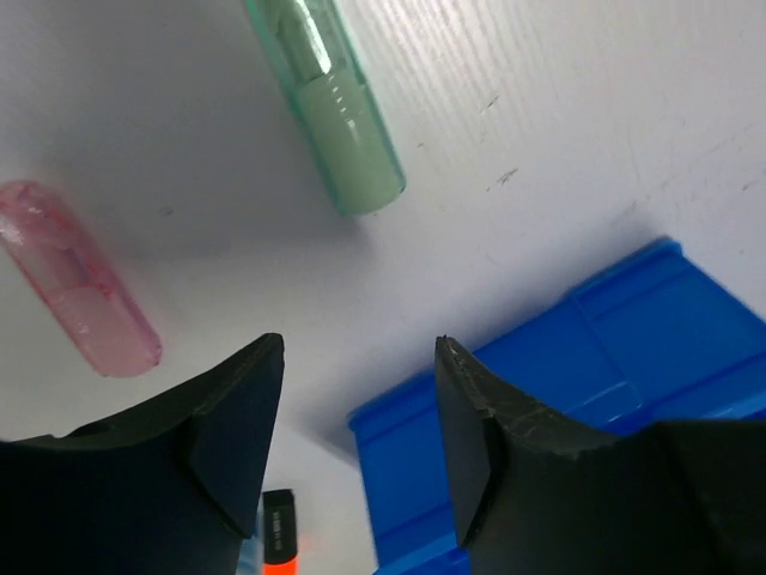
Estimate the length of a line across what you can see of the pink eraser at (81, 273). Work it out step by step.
True size ≈ 2.5 cm
Edges: (43, 301), (103, 258)
Size in pixels = √((103 − 43)² + (301 − 258)²) = 74 px
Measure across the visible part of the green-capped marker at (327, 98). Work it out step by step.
True size ≈ 2.4 cm
Edges: (295, 113), (365, 81)
Size in pixels = √((365 − 295)² + (113 − 81)²) = 77 px
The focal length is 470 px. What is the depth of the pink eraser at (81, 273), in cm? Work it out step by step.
Depth = focal length × true size / size in pixels = 470 × 2.5 / 74 = 15.9 cm
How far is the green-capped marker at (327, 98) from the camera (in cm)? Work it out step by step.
Depth = focal length × true size / size in pixels = 470 × 2.4 / 77 = 14.6 cm
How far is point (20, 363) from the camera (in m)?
0.20
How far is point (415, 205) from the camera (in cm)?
18.4
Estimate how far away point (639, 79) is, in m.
0.17
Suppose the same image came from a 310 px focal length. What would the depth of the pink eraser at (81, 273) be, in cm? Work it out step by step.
Depth = focal length × true size / size in pixels = 310 × 2.5 / 74 = 10.5 cm
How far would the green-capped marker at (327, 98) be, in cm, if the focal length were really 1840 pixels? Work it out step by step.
Depth = focal length × true size / size in pixels = 1840 × 2.4 / 77 = 57.4 cm
